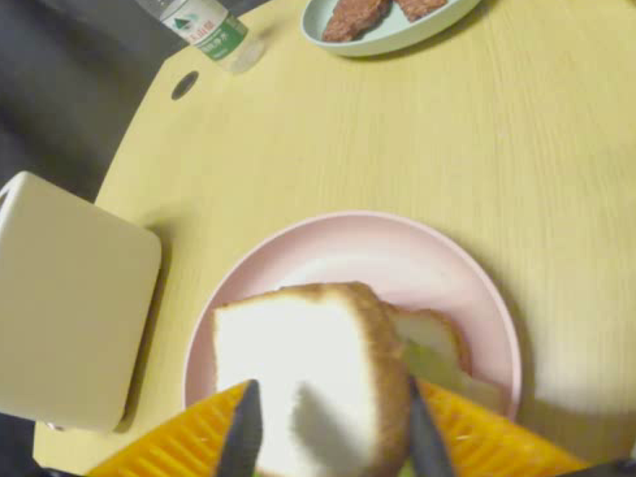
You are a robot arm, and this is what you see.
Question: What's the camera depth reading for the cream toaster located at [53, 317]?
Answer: 29.1 cm

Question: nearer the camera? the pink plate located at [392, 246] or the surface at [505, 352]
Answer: the surface at [505, 352]

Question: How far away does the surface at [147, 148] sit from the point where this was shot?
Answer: 56.9 cm

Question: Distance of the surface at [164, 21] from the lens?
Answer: 41.7 cm

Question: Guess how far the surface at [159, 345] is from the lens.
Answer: 35.7 cm

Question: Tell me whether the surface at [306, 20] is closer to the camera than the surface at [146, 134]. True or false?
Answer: true

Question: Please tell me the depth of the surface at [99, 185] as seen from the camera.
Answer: 79.3 cm

